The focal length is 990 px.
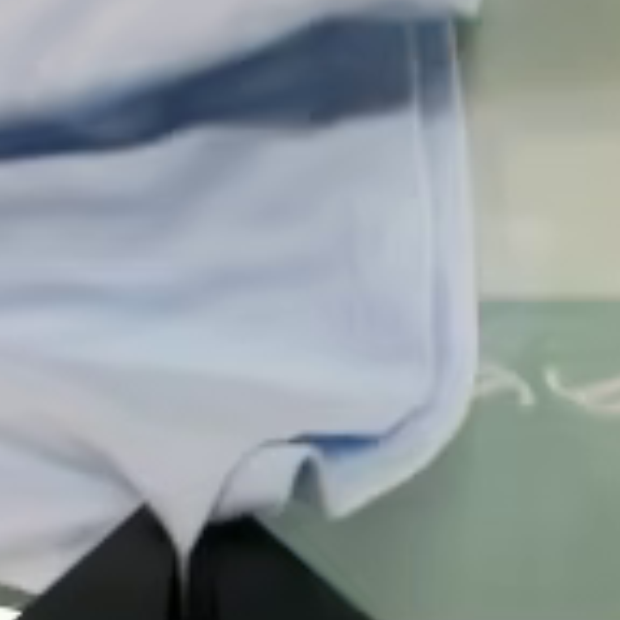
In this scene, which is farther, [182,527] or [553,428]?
[553,428]

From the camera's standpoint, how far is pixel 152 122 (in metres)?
0.229

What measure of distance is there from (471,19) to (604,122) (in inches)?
1.33

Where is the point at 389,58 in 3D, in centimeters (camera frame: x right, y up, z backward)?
(1.7, 5.3, -21.4)

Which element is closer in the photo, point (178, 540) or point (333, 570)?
point (178, 540)

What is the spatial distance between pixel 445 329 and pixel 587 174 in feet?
0.143

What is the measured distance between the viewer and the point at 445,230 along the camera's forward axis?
0.220 meters

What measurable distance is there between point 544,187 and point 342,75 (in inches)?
1.92

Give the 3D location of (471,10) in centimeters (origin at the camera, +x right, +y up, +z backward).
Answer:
(3.2, 6.1, -20.8)

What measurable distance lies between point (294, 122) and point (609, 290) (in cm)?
7.6

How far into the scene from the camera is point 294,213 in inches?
8.94

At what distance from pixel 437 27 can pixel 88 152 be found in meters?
0.085

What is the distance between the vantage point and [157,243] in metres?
0.233

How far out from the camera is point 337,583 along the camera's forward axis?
254mm

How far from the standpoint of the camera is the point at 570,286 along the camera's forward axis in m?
0.216

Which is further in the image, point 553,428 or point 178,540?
point 553,428

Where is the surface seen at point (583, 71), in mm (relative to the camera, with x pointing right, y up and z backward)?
(53, 47, -204)

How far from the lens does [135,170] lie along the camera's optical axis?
0.760 feet

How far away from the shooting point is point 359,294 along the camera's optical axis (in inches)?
8.89

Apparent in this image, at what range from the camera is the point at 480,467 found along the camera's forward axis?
233 mm

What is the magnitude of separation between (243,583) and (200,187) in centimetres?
11.1
